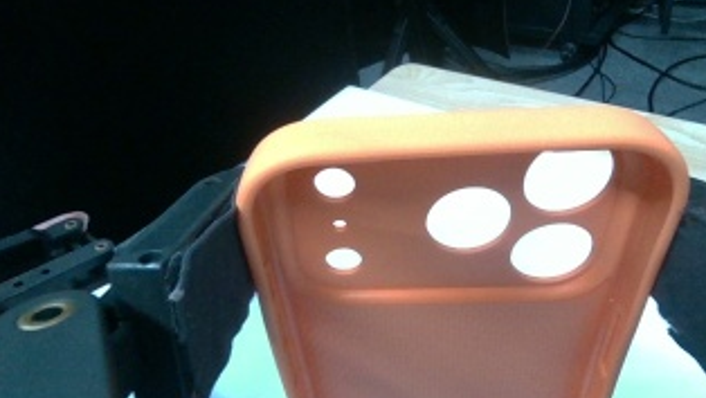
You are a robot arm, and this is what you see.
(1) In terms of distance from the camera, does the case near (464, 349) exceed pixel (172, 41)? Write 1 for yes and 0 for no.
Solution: 0
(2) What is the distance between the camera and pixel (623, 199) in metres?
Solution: 0.081
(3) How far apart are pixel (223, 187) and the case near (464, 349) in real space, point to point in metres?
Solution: 0.058
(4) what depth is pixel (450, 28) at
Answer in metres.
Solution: 1.484
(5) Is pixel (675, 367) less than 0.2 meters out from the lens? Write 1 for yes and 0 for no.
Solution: 0
